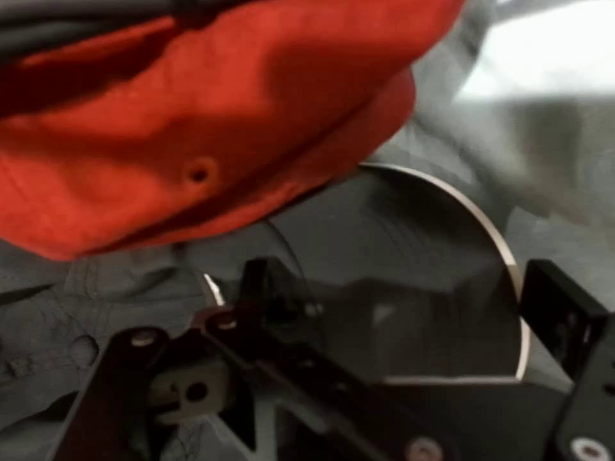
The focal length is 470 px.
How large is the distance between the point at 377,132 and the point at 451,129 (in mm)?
58

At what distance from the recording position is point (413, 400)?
0.289 ft

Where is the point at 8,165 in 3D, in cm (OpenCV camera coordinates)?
(-5.9, -1.3, 9.3)

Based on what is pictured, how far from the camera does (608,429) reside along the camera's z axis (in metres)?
0.073

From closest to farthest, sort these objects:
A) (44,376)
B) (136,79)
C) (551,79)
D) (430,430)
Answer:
(430,430) < (136,79) < (551,79) < (44,376)

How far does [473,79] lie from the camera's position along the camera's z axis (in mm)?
184

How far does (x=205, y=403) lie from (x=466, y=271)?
0.108 meters

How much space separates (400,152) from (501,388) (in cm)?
11.9

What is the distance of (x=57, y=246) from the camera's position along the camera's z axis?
0.333 ft

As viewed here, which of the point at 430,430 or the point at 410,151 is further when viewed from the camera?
the point at 410,151

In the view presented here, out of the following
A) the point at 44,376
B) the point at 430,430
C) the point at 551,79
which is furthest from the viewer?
the point at 44,376

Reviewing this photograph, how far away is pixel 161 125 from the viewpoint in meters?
0.098

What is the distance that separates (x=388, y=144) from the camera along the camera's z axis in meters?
0.197

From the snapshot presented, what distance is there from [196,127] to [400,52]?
0.161 feet

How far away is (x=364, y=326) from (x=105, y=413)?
0.368 ft

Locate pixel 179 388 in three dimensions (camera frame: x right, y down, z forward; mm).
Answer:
(-30, 38, 112)

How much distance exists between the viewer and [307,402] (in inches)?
3.25

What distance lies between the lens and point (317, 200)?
0.609 ft

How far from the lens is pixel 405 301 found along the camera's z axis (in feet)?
0.586

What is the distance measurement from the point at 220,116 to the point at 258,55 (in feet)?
0.049

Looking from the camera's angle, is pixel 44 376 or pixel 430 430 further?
pixel 44 376

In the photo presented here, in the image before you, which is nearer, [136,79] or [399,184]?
[136,79]

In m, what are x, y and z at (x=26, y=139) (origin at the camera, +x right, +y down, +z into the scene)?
(-0.056, -0.018, 0.094)
